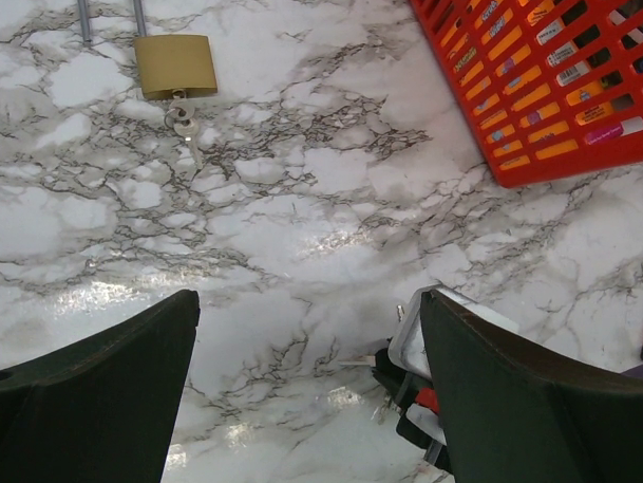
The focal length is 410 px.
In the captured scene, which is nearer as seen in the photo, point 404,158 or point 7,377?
point 7,377

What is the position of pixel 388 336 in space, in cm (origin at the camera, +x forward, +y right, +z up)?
(35.4, 5.7, -8.2)

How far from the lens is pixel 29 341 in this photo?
28.6 centimetres

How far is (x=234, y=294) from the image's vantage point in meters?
0.33

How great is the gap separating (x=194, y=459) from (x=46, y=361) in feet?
0.85

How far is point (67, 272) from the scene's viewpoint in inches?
11.72

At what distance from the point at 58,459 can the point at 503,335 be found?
95mm

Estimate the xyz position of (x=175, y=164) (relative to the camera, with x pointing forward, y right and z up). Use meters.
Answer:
(0.327, -0.115, 0.061)

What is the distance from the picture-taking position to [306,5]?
376 millimetres

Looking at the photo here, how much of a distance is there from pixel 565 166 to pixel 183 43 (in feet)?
1.01

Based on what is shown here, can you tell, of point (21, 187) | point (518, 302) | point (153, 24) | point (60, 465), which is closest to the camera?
point (60, 465)

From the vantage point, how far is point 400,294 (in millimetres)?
362

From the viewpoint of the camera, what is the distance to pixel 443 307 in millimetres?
123

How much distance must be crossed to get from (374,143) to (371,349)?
0.18 meters

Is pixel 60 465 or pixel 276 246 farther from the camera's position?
pixel 276 246

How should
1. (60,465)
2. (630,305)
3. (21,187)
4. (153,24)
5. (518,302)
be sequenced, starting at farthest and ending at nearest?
(630,305) > (518,302) > (153,24) > (21,187) > (60,465)

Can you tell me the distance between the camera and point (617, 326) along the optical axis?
1.374 ft

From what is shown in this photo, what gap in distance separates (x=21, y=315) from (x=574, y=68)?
0.41 meters

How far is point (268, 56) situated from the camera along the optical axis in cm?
36.0

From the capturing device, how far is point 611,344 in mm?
414

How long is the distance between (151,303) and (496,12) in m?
0.34

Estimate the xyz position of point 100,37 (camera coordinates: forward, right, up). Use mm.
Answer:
(326, -173, 160)

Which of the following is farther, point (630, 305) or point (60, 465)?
point (630, 305)
